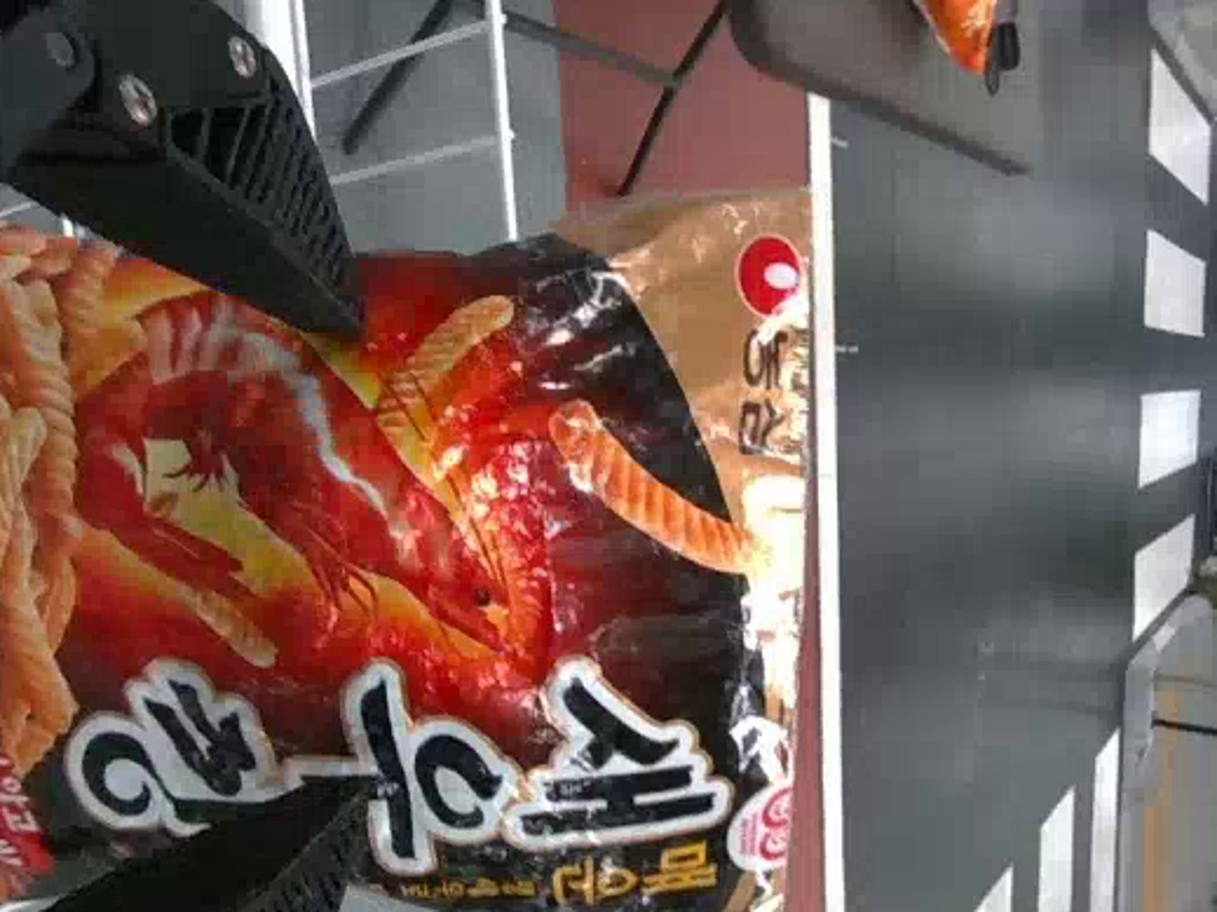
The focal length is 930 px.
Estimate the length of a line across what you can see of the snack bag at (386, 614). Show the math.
True size: about 13.2 cm
Endpoints: (386, 256), (386, 892)
Apparent size = 892 - 256 = 636 px
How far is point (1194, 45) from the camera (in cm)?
521.1
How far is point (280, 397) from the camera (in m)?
0.17
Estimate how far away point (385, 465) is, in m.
0.17
